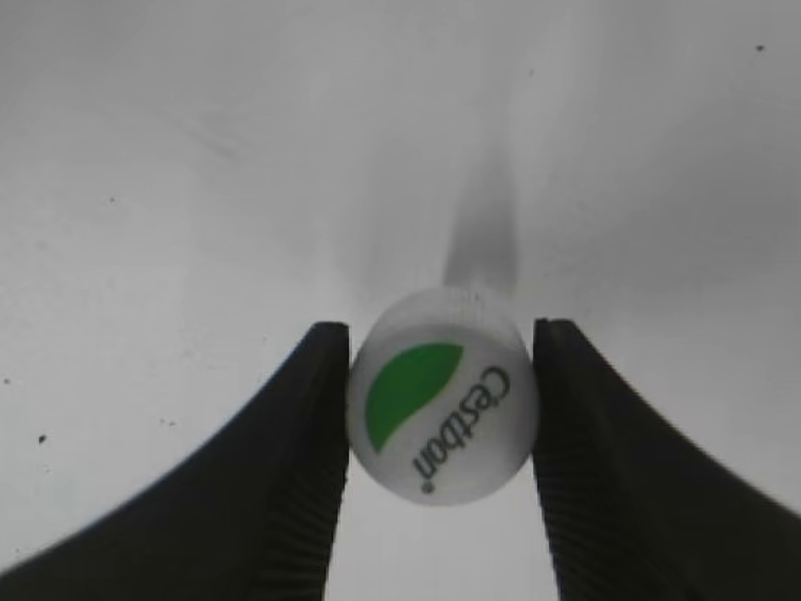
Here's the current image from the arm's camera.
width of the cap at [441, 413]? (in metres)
Around 0.030 m
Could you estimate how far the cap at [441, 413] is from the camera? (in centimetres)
Around 10.8 cm
